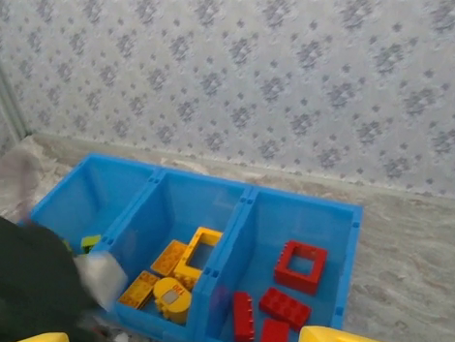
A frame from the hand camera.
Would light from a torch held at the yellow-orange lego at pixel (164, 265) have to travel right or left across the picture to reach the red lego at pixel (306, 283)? right
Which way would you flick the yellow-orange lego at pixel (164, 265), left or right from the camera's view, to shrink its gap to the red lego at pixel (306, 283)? right
